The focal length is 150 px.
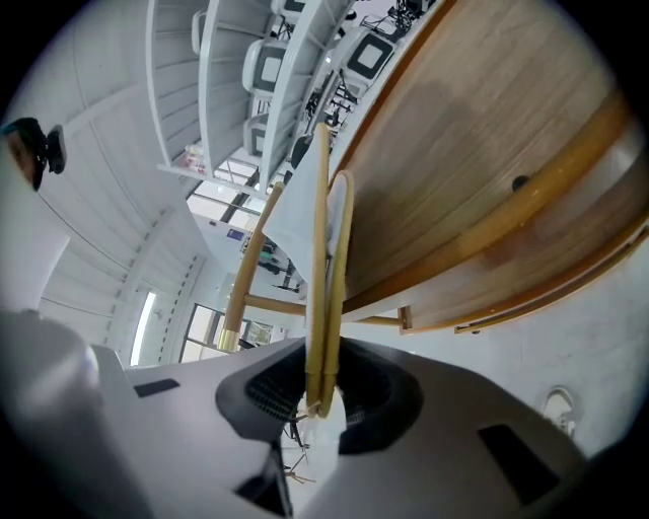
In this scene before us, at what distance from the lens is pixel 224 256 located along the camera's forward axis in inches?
147.50

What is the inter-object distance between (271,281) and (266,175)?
341.9cm

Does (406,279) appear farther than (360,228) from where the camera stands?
No

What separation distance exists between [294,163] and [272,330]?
12.376 feet

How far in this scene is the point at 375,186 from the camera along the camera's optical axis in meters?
0.152

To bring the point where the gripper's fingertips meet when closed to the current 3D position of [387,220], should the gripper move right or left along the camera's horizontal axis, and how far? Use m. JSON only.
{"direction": "right", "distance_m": 0.062}

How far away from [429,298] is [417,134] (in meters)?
0.280

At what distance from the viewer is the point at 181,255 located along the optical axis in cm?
264.4

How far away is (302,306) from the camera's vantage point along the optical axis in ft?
0.837

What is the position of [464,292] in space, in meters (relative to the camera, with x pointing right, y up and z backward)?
(0.237, -0.047, -0.201)

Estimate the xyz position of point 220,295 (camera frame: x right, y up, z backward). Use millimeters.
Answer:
(-2304, -704, -3050)

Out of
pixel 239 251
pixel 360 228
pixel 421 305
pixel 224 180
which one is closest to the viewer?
pixel 360 228

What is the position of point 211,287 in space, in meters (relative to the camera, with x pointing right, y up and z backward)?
(-2.846, -0.591, -3.397)

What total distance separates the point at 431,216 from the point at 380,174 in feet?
0.310

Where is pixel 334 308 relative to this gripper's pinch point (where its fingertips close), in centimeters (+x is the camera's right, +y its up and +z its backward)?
(1.3, 2.7, 2.0)

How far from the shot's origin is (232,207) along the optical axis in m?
4.612

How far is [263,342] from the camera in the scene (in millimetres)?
3655

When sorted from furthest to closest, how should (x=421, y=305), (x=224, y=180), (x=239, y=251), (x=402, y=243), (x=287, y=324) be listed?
(x=239, y=251)
(x=287, y=324)
(x=224, y=180)
(x=421, y=305)
(x=402, y=243)

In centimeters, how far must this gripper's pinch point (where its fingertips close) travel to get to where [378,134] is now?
25.5

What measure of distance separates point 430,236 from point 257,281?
4.116 metres

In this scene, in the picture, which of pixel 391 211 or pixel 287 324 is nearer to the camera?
pixel 391 211

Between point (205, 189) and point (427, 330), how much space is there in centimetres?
667.2

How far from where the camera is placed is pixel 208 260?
11.686 feet

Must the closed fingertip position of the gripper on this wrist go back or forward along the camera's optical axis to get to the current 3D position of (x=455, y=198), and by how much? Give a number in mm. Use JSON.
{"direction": "back", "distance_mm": 42}

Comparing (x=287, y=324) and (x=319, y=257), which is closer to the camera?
(x=319, y=257)

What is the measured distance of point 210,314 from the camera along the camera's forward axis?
11.091 ft

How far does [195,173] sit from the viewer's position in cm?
84.1
